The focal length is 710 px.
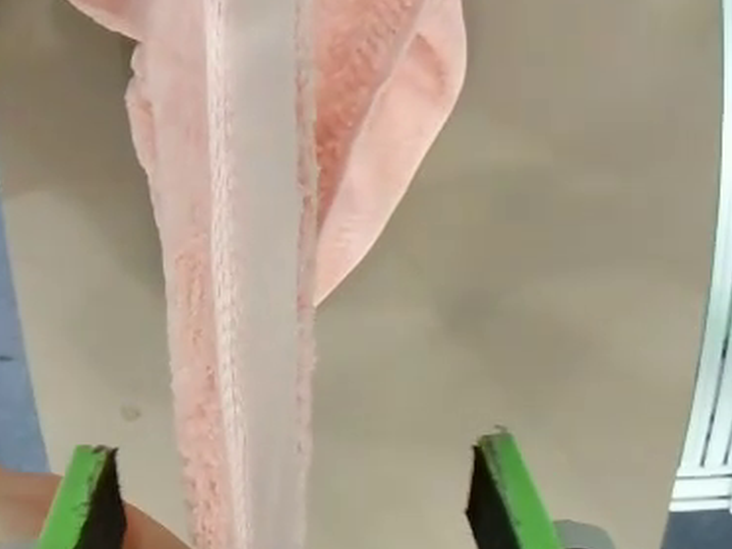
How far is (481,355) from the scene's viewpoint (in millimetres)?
568

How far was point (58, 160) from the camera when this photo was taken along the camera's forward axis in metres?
0.555

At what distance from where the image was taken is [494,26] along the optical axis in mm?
493

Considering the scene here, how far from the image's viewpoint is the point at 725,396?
0.707 m

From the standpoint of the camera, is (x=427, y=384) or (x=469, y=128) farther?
(x=427, y=384)

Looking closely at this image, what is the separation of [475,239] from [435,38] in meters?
0.156

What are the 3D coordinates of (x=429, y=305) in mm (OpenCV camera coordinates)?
(50, 25, 560)

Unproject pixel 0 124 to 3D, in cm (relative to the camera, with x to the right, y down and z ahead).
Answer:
(-31.2, -13.0, 55.0)

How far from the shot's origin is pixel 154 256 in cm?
57.1

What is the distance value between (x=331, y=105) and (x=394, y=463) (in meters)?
0.313

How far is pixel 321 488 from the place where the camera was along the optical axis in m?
0.623

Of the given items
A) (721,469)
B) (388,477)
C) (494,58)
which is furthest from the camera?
(721,469)

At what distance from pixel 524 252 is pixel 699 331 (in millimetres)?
165

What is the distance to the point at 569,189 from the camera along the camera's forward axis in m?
0.523

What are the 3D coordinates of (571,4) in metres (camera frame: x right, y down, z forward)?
(0.153, -0.195, 0.482)

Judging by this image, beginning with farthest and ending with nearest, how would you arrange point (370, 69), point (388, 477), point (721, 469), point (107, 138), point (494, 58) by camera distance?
point (721, 469), point (388, 477), point (107, 138), point (494, 58), point (370, 69)

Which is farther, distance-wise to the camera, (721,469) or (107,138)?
(721,469)

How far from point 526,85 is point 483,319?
0.184 m

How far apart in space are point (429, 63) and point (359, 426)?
302mm

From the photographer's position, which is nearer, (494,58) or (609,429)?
(494,58)

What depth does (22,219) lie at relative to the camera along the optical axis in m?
0.574

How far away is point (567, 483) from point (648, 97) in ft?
1.083

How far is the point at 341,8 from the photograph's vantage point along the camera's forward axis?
1.464 ft
